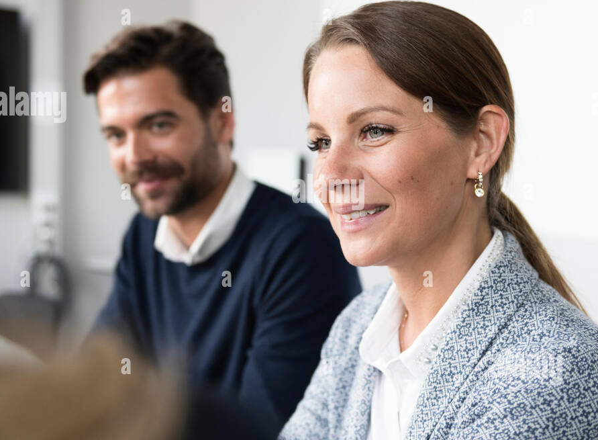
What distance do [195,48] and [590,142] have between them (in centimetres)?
69

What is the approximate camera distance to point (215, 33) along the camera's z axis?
2162 millimetres

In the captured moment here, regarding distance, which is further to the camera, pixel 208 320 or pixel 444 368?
pixel 208 320

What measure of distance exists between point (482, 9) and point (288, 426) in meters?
0.73

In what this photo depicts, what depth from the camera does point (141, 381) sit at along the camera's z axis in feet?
0.99

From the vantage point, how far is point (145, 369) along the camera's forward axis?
1.03 ft

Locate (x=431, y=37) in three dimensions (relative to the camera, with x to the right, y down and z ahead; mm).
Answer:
(121, -166, 607)

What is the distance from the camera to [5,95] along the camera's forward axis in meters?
2.26

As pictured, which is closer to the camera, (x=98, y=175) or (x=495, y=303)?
(x=495, y=303)

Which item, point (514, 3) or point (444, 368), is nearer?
point (444, 368)

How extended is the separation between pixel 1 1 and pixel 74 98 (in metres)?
0.36

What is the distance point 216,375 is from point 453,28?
65 cm

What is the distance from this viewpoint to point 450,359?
58 cm

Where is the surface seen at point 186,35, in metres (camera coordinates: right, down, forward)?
(-0.20, -0.32, 1.19)

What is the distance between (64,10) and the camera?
221cm

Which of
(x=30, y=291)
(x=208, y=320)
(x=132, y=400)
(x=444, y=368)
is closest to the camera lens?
(x=132, y=400)

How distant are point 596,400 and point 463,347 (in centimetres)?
12

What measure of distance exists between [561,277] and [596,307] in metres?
0.46

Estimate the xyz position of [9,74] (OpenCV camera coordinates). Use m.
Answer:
(-0.92, -0.46, 2.17)

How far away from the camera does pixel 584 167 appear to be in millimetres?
1075

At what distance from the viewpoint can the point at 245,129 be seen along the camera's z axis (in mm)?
2030

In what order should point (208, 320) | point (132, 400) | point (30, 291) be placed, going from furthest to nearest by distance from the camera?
point (30, 291)
point (208, 320)
point (132, 400)

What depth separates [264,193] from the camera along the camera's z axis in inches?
42.6
